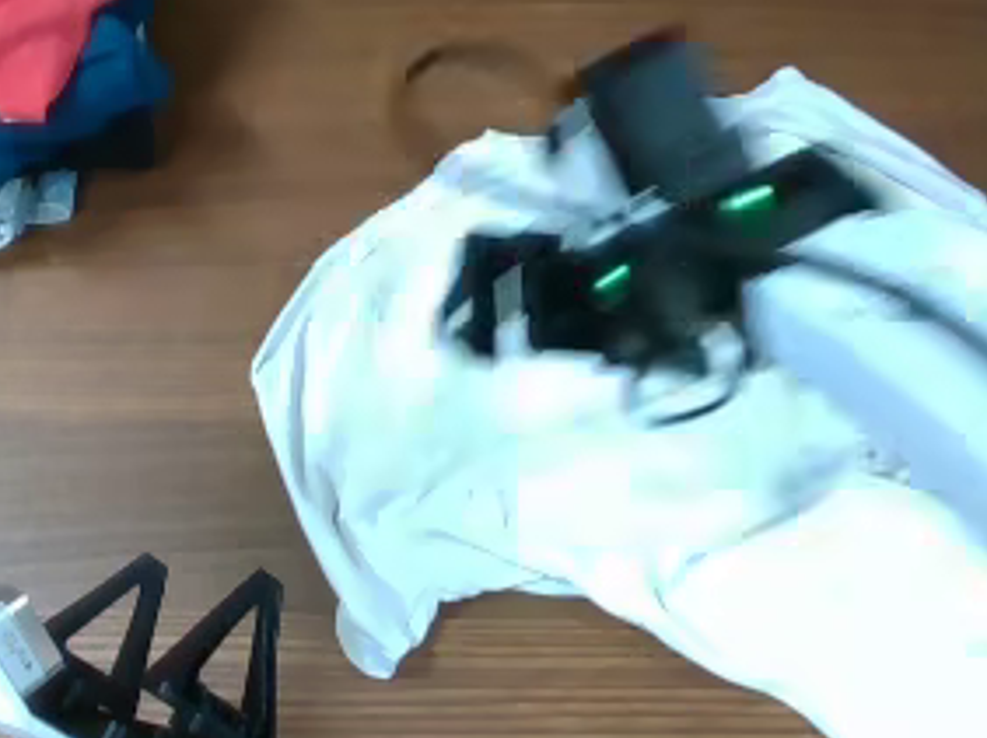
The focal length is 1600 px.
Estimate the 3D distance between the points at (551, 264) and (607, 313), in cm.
4.3
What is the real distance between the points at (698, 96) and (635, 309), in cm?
10.5
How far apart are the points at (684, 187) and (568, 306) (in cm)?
11.9
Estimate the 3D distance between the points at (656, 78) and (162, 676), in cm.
32.0
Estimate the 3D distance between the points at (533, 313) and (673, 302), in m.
0.142
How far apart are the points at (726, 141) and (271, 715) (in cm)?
31.2
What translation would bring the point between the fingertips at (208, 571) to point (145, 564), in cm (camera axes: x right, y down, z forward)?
-3.6, -0.2, 3.0
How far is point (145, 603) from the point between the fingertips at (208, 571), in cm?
5.1
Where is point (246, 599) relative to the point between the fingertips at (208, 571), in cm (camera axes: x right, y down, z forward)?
2.6, 1.0, -4.7
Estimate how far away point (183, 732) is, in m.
0.661
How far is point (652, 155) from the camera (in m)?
0.662
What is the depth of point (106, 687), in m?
0.763
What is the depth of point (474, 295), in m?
0.770
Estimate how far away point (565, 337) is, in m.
0.769
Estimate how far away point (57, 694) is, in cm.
69.4
